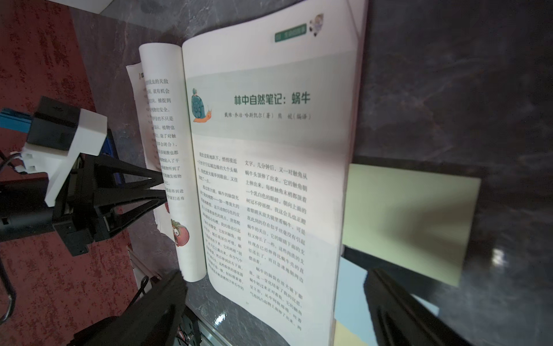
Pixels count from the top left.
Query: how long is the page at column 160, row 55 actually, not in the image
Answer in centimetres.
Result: 26
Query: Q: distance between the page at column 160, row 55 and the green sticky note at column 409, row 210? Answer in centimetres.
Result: 24
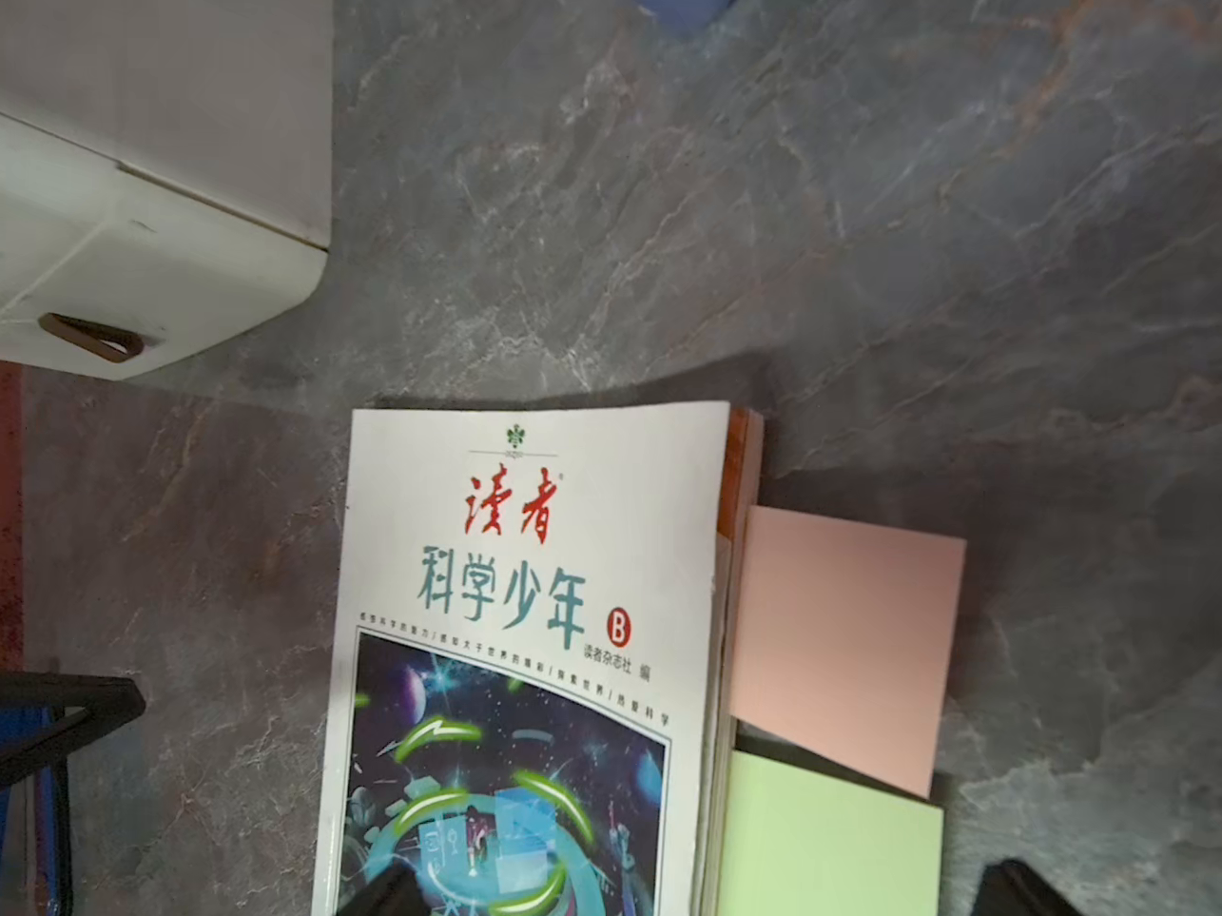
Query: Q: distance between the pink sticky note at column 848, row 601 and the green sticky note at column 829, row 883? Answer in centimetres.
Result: 7
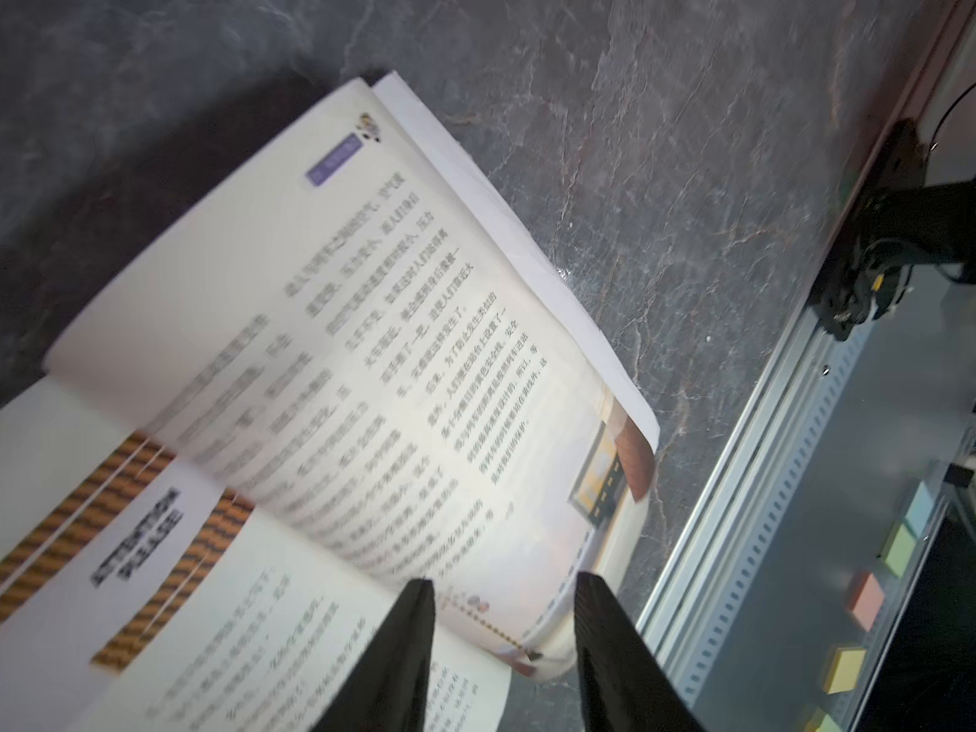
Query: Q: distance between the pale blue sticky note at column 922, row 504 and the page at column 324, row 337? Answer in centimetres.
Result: 77
